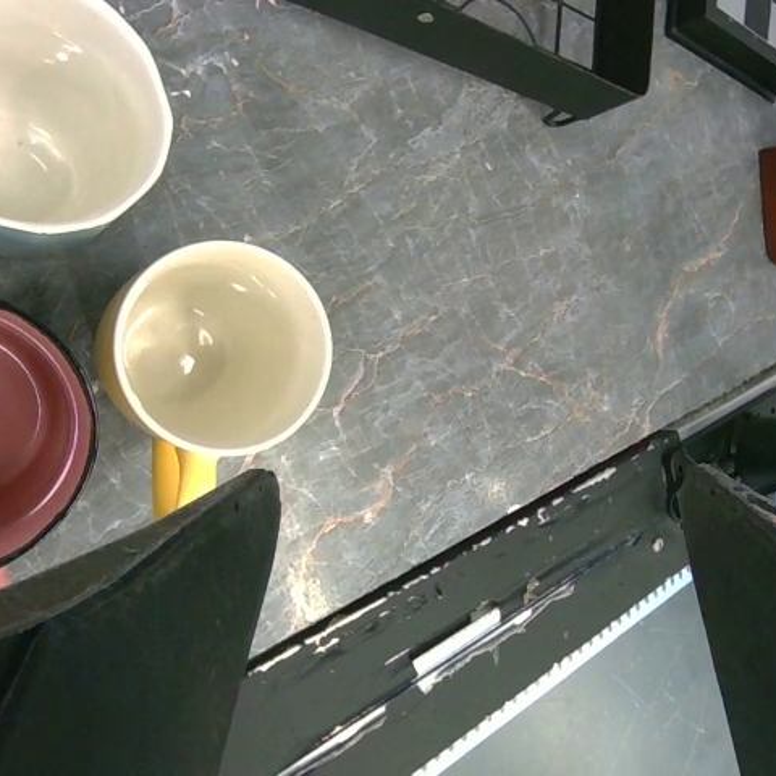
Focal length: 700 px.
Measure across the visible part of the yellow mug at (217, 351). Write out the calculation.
Real span ≈ 8.3 cm
Edge pixels: (124, 414), (312, 289)
Span in the image = √((312 - 124)² + (414 - 289)²) = 226 px
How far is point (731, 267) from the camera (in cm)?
61.7
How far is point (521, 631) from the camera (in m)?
0.479
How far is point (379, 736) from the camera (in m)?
0.415
